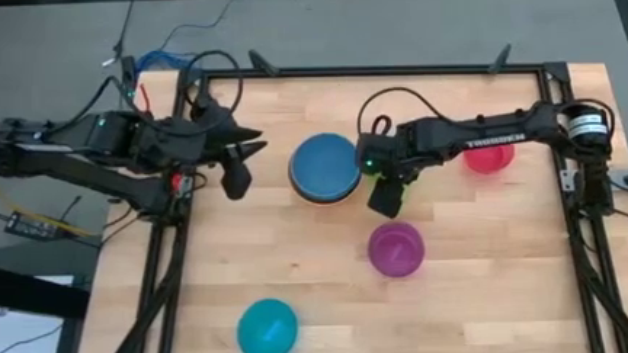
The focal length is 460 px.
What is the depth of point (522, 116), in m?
0.708
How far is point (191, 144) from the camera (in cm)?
63.7
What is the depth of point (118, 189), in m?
0.867
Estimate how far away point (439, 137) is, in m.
0.752
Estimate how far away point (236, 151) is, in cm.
75.2
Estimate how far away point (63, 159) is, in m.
0.811
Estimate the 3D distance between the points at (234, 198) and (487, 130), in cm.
41.6
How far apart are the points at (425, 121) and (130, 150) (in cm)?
44.7
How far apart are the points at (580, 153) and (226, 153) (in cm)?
55.3
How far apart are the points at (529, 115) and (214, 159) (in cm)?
49.9
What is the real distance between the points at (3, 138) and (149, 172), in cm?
22.2
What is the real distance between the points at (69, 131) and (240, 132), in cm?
25.0
